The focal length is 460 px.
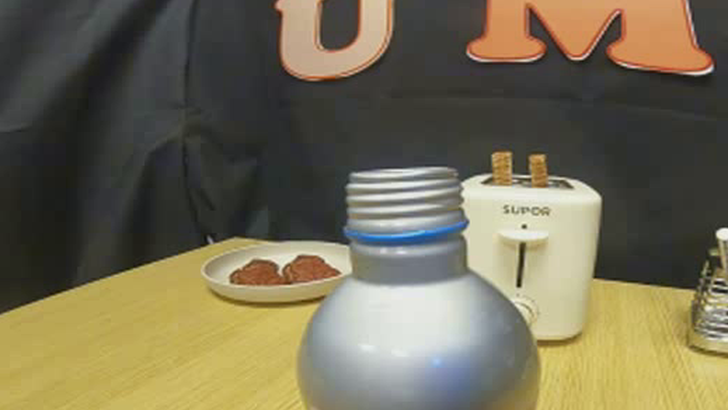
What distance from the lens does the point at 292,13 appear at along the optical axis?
2.517 ft

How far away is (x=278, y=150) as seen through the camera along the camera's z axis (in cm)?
85.6

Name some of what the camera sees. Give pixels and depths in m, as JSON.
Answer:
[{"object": "wooden table", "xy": [150, 381], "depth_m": 0.315}]

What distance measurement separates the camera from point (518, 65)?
1.964ft

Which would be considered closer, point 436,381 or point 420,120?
point 436,381

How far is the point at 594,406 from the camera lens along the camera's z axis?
10.57 inches

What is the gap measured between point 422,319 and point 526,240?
289mm

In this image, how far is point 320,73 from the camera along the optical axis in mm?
768

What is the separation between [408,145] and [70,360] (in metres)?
0.57

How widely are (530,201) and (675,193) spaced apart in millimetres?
315

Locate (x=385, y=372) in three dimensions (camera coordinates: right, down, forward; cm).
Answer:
(0.4, 4.0, 9.1)

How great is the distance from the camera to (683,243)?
0.53 metres

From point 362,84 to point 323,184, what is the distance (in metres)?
0.21

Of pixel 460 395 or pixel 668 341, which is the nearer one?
pixel 460 395

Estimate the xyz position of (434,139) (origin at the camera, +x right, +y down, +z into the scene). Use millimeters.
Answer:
(104, -117, 693)

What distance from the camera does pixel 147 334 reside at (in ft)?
1.33

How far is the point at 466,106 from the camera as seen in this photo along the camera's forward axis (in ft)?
2.14

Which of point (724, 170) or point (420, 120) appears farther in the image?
point (420, 120)
